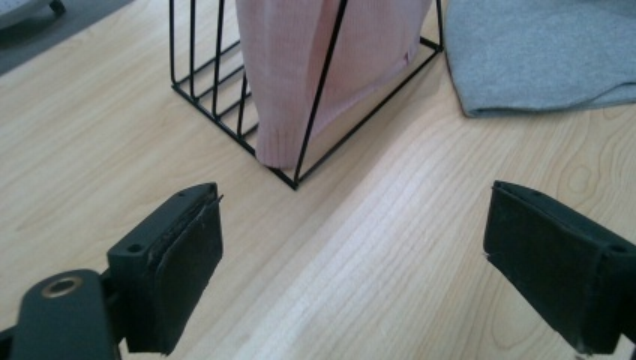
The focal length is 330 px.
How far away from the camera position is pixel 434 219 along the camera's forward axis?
215 mm

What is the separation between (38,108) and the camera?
0.29m

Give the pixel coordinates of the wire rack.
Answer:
[300, 141]

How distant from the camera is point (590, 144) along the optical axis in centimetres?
23.7

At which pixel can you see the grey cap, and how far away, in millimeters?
(540, 51), 282 millimeters

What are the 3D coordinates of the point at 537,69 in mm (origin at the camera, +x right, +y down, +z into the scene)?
(185, -93, 272)

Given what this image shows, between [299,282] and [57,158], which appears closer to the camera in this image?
[299,282]

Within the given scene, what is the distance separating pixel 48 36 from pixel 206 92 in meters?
1.54

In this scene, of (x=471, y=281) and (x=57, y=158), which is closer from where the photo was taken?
(x=471, y=281)

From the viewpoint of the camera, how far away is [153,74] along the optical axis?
308 millimetres

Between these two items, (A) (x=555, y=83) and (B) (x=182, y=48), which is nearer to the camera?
(A) (x=555, y=83)

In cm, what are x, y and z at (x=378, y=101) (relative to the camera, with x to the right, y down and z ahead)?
(5.0, -6.6, 27.2)

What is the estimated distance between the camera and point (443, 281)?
195 mm

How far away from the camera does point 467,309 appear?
0.611ft

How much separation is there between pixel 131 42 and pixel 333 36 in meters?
0.27

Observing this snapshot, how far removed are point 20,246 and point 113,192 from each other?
68 millimetres

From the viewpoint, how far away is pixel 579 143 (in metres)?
0.24

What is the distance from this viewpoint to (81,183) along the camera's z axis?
0.25 meters

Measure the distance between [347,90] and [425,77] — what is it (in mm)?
92

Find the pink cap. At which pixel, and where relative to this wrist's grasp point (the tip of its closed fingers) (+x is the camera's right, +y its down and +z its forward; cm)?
[315, 68], offset (-1.1, -6.9, 6.5)
